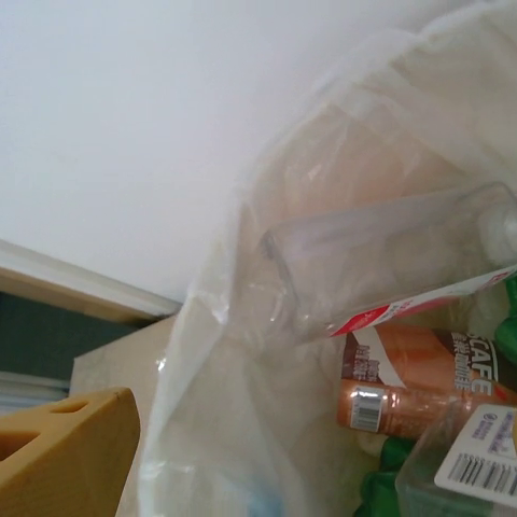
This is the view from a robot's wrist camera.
Picture-wise, does getting the liner at (228, 355) to the barcode-labelled bottle at (471, 458) require moving it down or up?
Answer:
down
Should the robot shift its gripper right or left to close the space between the gripper and the barcode-labelled bottle at (471, 458)?
Answer:
right
In the camera image, which side of the liner at (228, 355) is the hand on: right or left?
Answer:
right
Look at the brown coffee bottle at (411, 393): is the liner at (228, 355) to its left or its right in the photo?
Answer:
left
